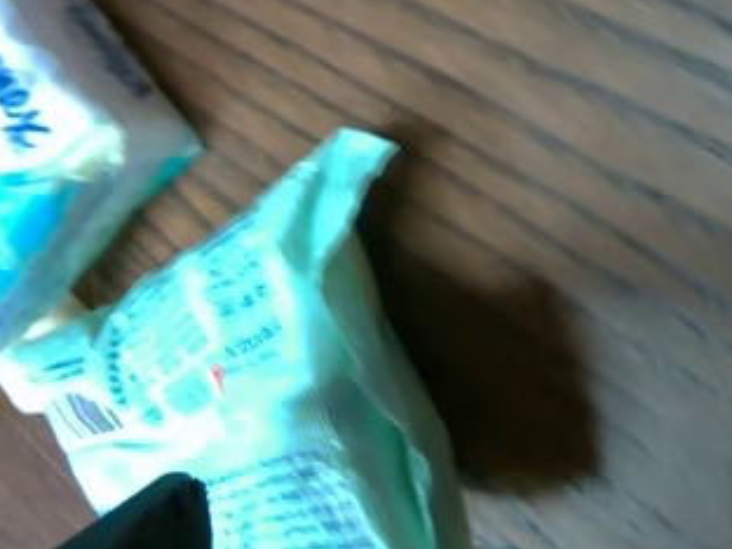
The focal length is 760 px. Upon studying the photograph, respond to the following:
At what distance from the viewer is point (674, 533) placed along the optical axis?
0.120 m

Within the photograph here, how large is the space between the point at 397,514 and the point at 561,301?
41mm

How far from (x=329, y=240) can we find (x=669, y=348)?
0.175 feet

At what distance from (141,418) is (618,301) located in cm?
9.4

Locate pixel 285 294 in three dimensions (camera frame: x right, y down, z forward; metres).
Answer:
(-0.011, 0.003, 0.113)

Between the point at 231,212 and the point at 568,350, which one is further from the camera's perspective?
the point at 231,212

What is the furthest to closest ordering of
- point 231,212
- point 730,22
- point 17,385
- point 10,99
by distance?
point 17,385, point 231,212, point 10,99, point 730,22

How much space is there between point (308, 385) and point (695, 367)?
0.057 meters

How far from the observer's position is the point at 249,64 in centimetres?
14.4

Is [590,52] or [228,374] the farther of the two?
[228,374]

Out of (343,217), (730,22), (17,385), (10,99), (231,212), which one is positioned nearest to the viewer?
(730,22)

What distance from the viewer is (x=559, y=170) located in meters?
0.112

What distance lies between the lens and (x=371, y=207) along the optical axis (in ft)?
0.449

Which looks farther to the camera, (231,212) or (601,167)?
(231,212)

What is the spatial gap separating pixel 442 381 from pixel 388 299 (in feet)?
0.059

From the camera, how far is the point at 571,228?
114 millimetres

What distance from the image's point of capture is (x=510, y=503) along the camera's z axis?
0.456ft

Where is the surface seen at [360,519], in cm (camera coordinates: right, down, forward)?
(0.0, 3.5, 11.4)

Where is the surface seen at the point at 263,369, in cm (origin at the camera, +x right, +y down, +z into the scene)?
(-1.5, 1.4, 12.0)

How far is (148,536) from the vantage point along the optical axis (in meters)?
0.085

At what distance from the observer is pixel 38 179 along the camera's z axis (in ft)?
0.464

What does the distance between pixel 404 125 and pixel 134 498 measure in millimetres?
69

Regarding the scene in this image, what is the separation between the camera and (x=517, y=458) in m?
0.134
